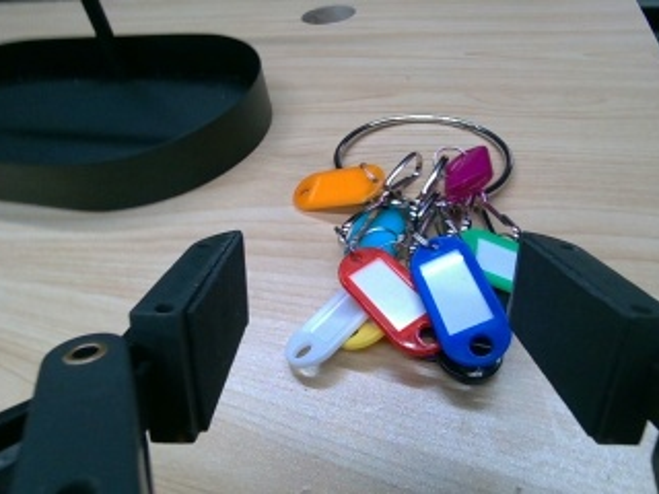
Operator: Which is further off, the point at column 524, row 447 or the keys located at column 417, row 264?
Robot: the keys located at column 417, row 264
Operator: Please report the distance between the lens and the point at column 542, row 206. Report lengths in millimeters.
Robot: 194 mm
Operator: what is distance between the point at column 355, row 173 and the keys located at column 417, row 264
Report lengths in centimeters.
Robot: 7 cm
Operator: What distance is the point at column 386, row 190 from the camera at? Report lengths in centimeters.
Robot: 20 cm
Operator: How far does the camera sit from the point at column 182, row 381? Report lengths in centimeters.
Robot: 7 cm
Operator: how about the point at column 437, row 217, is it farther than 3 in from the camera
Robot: yes
